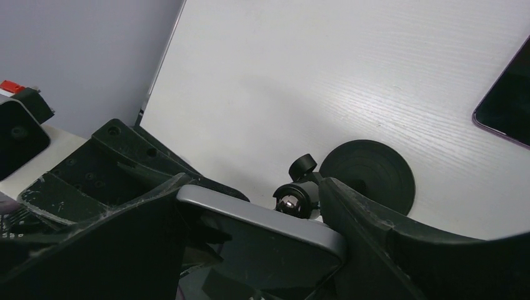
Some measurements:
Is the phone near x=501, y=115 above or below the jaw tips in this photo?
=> above
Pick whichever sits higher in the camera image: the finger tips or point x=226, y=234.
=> the finger tips
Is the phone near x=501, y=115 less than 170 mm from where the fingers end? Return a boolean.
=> false
